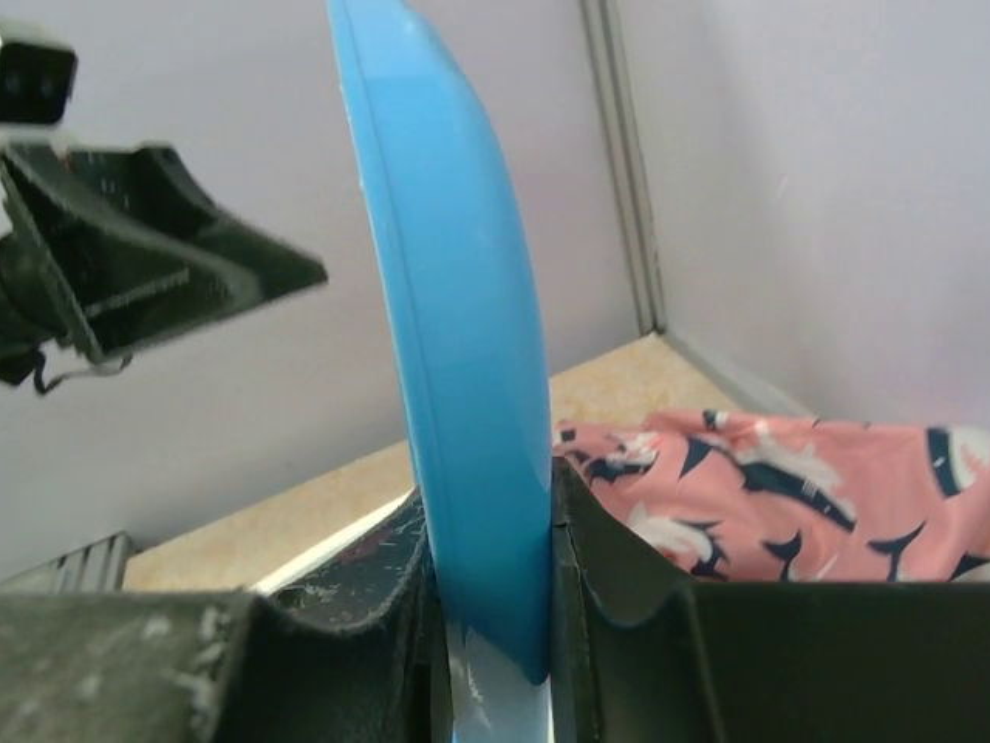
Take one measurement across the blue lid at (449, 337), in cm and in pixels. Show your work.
Real size ≈ 1.9 cm
Edge pixels: (394, 348), (539, 321)
Apparent size = √((539 − 394)² + (348 − 321)²) = 147 px
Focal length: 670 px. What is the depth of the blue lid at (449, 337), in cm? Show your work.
Distance from the camera = focal length × real size / apparent size = 670 × 1.9 / 147 = 8.7 cm
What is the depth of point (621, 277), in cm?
88.8
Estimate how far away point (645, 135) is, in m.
0.76
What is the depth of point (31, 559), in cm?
79.0
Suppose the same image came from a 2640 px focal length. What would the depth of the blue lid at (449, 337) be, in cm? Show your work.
Distance from the camera = focal length × real size / apparent size = 2640 × 1.9 / 147 = 34.1 cm
